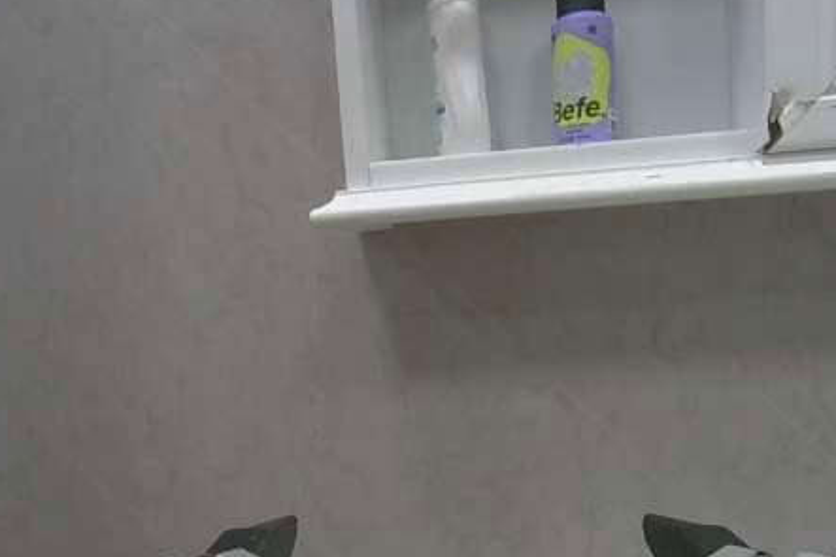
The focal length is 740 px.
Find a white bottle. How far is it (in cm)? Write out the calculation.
Pixel: (453, 8)
Endpoints: (433, 54), (481, 49)
Apparent span = √((481 - 433)² + (54 - 49)²) = 48 px
Real span ≈ 3.5 cm
Depth = focal length × real span / apparent span = 740 × 3.5 / 48 = 54.0 cm
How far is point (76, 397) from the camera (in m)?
0.681
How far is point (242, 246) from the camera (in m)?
0.641
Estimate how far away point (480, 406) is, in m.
0.630
